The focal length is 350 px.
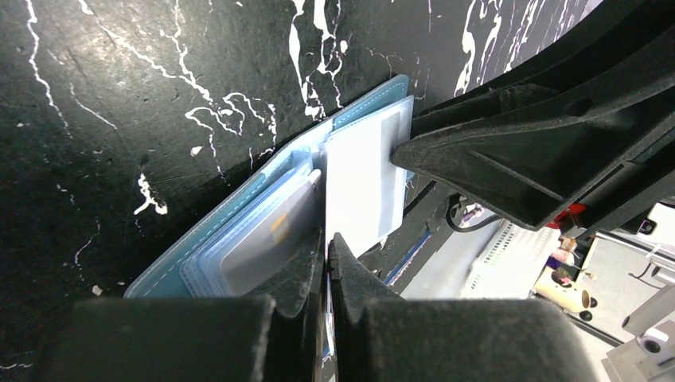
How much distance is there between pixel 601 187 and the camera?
5.90 inches

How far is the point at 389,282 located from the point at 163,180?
25.6cm

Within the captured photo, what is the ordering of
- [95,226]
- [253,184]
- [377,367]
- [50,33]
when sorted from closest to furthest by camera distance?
1. [377,367]
2. [50,33]
3. [95,226]
4. [253,184]

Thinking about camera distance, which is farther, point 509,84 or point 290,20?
point 509,84

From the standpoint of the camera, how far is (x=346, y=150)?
0.154 m

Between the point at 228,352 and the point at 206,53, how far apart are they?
0.088 meters

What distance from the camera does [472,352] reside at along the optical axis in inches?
1.20

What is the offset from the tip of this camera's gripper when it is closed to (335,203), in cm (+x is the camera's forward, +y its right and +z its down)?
(1.3, 0.4, -1.4)

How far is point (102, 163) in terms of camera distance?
0.286 ft

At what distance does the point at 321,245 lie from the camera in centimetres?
12.4

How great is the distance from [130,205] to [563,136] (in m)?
0.168

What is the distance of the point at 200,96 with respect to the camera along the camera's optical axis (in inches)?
3.93

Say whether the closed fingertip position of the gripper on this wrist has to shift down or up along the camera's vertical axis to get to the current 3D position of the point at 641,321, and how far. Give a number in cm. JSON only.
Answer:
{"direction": "down", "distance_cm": 24.5}

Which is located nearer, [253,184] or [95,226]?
[95,226]

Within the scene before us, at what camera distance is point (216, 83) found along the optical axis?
102 mm

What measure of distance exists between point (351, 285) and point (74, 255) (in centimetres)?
7.5

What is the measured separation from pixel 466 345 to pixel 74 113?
0.299ft

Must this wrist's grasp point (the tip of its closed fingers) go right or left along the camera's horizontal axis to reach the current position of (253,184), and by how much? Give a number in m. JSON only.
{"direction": "left", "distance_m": 0.026}

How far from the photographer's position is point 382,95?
0.550 ft

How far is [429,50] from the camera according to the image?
19.2cm

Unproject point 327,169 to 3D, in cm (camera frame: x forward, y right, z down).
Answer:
(14.7, -0.2, -1.0)

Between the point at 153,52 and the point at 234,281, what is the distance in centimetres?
7.7

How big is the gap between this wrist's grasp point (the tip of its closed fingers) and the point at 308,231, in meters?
0.008

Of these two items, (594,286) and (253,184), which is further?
(594,286)

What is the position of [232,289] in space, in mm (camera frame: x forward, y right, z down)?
(123, -36, 34)

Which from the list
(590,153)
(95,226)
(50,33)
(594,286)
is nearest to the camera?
(50,33)

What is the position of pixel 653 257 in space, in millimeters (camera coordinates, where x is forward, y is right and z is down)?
(610, 579, 113)
